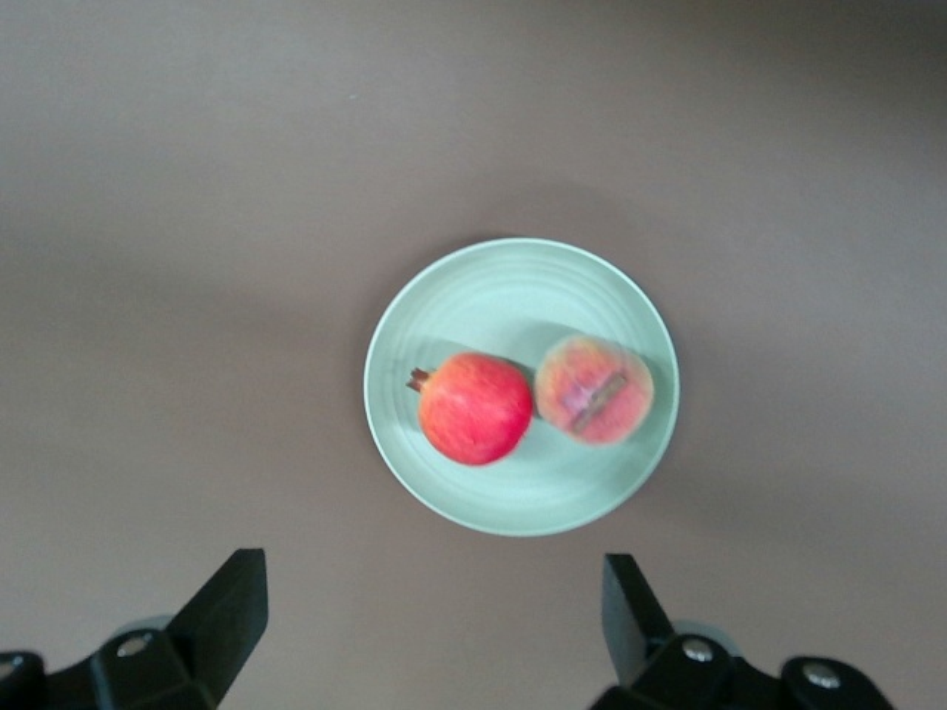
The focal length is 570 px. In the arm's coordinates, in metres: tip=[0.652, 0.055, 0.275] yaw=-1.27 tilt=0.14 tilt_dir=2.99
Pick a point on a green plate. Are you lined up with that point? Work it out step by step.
Green plate: at (500, 296)
Going straight down, the gripper lands at: (478, 369)
Offset right in the image ≈ 0.015 m
Offset up in the image ≈ 0.040 m
Image right, in the arm's axes = (cos(yaw), sin(yaw)) = (cos(-1.27), sin(-1.27)) = (0.296, -0.955)
Image up, in the arm's axes = (-sin(yaw), cos(yaw)) = (0.955, 0.296)
Move = offset right * image right + offset up * image up = 0.015 * (0.296, -0.955) + 0.040 * (0.955, 0.296) = (0.043, -0.002) m
Target = tip + move = (0.652, 0.055) + (0.043, -0.002) = (0.695, 0.053) m
Length of the move = sqrt(0.043^2 + (-0.002)^2) = 0.043 m
Lined up (within 0.02 m)? 0.043 >= 0.02, so no
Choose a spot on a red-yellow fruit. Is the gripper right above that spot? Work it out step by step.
Red-yellow fruit: at (475, 410)
Going straight down, the gripper lands at: (478, 369)
Offset right in the image ≈ -0.001 m
Offset up in the image ≈ -0.023 m
Image right, in the arm's axes = (cos(yaw), sin(yaw)) = (cos(-1.27), sin(-1.27)) = (0.296, -0.955)
Image up, in the arm's axes = (-sin(yaw), cos(yaw)) = (0.955, 0.296)
Move = offset right * image right + offset up * image up = -0.001 * (0.296, -0.955) + (-0.023) * (0.955, 0.296) = (-0.022, -0.006) m
Target = tip + move = (0.652, 0.055) + (-0.022, -0.006) = (0.630, 0.049) m
Length of the move = sqrt((-0.022)^2 + (-0.006)^2) = 0.023 m
Lined up (within 0.02 m)? 0.023 >= 0.02, so no
